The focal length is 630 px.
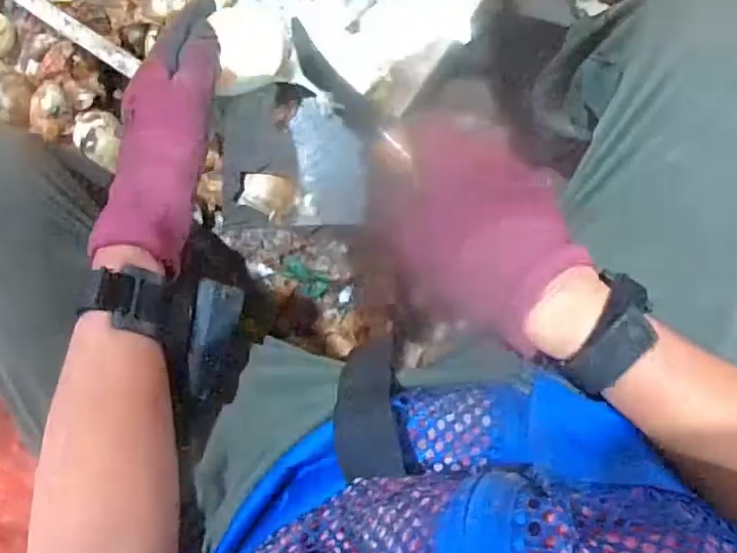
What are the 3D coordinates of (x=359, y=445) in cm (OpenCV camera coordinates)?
(-0.6, 8.0, 29.3)

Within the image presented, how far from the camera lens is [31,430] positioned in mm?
338

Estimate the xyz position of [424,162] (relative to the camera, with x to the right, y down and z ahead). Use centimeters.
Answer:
(3.0, -6.1, 33.6)

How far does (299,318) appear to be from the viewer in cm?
76.2

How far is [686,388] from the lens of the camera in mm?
272

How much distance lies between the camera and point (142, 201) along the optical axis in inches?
13.34

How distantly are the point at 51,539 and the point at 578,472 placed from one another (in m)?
0.257

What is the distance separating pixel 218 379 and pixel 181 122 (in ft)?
0.498

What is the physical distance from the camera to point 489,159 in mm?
315

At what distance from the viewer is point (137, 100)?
348 millimetres

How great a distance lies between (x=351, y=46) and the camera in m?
0.436

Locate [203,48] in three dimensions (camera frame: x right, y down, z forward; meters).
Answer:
(-0.106, -0.140, 0.366)

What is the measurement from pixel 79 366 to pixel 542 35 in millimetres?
580

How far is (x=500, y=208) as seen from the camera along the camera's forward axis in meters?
0.311

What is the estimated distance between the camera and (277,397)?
38.4 centimetres
